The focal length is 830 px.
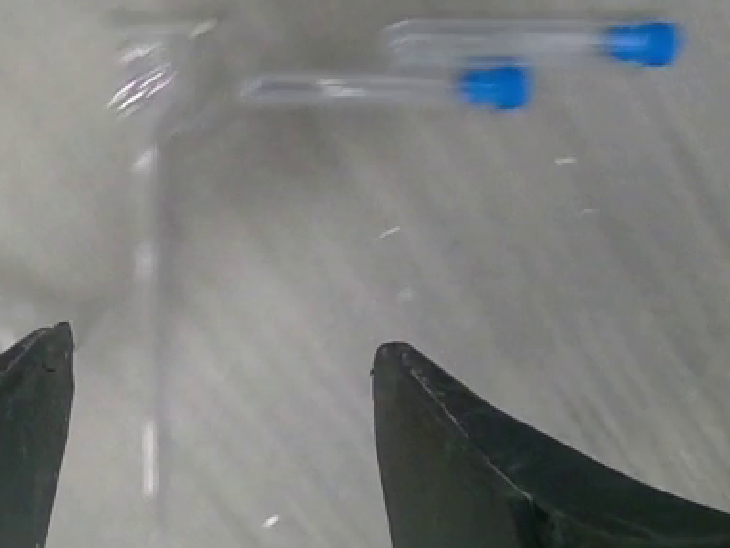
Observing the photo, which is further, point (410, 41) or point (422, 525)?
point (410, 41)

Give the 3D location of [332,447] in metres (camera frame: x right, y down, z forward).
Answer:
(-0.012, 0.058, 0.282)

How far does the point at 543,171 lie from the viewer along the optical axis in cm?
26.8

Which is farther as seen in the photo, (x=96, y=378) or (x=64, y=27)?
(x=96, y=378)

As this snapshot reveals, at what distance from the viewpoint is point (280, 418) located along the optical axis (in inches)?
10.85

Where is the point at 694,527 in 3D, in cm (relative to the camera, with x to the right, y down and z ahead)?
(2.6, 2.0, 7.1)

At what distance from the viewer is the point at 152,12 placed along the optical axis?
234 millimetres

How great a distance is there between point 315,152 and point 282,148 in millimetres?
10

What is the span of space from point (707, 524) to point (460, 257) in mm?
197

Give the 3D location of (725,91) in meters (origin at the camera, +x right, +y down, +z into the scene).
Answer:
(0.108, -0.056, 0.271)

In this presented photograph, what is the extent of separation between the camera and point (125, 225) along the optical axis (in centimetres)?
24.9

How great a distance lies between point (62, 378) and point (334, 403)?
5.96 inches

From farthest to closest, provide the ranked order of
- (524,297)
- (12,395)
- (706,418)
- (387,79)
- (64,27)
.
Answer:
(706,418) > (524,297) > (387,79) > (64,27) > (12,395)

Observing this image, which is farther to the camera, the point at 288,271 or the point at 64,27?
the point at 288,271

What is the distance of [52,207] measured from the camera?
244 millimetres

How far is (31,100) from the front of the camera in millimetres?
235

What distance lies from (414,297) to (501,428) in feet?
0.557

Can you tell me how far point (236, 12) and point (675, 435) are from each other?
0.668ft

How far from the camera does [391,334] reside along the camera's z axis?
0.274 m

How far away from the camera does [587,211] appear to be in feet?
0.900

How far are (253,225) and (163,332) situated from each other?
1.79 inches

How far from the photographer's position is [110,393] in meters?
0.263

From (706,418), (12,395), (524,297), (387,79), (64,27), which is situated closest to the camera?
(12,395)
